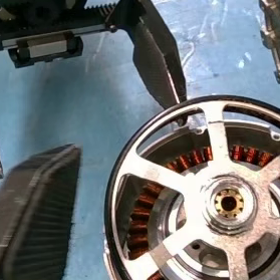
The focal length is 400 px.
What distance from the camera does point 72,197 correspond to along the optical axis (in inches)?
3.77

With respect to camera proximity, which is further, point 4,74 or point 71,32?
point 4,74

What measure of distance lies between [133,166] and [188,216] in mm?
29

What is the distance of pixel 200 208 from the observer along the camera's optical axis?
13.9cm

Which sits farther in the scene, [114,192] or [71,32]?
[71,32]

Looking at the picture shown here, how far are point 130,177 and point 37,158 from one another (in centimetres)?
6.6

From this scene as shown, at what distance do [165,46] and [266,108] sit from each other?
5.1 centimetres

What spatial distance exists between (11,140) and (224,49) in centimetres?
14.1

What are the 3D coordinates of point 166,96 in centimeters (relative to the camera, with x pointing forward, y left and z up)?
(17.1, -1.2, 1.9)

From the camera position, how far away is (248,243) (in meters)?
0.13

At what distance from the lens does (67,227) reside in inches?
3.58

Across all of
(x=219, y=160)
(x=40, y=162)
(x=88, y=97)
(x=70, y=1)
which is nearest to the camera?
(x=40, y=162)

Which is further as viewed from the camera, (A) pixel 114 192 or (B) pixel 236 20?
(B) pixel 236 20

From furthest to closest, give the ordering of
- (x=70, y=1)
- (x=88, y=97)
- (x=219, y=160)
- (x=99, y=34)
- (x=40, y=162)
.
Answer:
(x=99, y=34), (x=88, y=97), (x=70, y=1), (x=219, y=160), (x=40, y=162)

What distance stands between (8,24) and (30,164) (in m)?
0.13

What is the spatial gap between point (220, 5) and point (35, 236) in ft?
0.80

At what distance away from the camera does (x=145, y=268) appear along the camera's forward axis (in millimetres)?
133

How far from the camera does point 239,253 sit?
0.13 m

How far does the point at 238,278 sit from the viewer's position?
0.417 ft

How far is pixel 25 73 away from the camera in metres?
0.27

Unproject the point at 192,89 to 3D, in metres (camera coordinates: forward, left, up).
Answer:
(0.234, -0.032, 0.030)

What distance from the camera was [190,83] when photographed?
23.7 centimetres

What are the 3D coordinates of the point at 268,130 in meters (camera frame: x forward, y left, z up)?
(0.150, -0.049, 0.004)
